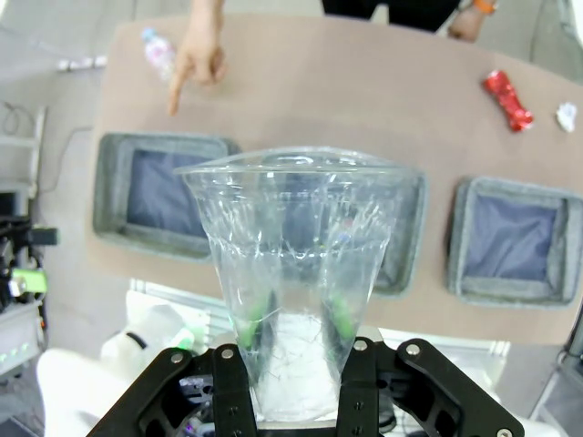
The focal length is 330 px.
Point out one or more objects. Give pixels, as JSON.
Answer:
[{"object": "clear plastic cup", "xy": [290, 264]}]

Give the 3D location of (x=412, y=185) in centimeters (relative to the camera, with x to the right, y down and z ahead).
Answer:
(21.6, -7.3, 56.0)

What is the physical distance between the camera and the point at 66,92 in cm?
170.4

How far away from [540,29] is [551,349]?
179.1 centimetres

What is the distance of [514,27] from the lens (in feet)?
4.069

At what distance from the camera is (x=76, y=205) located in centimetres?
175.3

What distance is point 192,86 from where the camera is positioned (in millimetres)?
624

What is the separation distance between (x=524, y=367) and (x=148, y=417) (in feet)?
6.652

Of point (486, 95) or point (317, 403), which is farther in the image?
point (486, 95)

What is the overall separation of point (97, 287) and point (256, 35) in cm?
178.7

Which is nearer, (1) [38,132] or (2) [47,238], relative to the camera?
(2) [47,238]

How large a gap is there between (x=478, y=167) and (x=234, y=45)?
0.541 meters

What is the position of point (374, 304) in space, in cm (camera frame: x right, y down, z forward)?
(16.5, 15.2, 62.2)

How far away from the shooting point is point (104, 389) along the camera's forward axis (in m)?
0.477

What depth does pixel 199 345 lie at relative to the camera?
82.9cm

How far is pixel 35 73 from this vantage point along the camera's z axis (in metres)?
1.723

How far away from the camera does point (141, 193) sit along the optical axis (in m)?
0.659

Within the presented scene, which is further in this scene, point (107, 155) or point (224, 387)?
point (107, 155)
